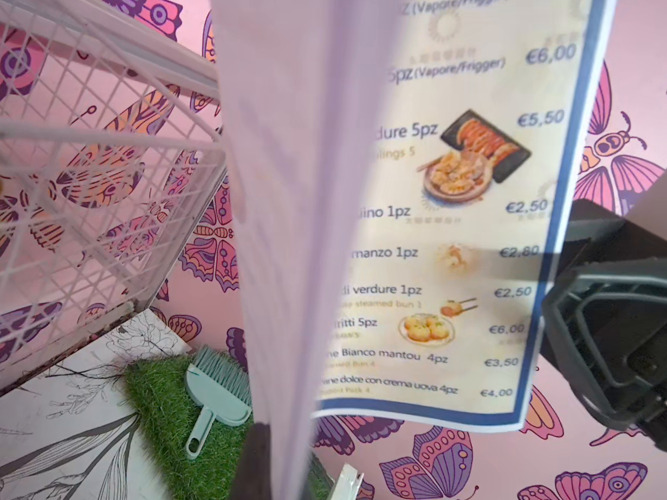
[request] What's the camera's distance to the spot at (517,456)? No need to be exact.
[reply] About 62 cm.
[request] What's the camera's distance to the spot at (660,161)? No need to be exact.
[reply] About 53 cm.
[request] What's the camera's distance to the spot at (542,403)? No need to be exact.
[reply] About 60 cm.
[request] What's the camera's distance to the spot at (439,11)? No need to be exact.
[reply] About 13 cm.
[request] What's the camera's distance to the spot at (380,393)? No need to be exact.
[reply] About 20 cm.
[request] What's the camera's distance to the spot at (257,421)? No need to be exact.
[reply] About 10 cm.
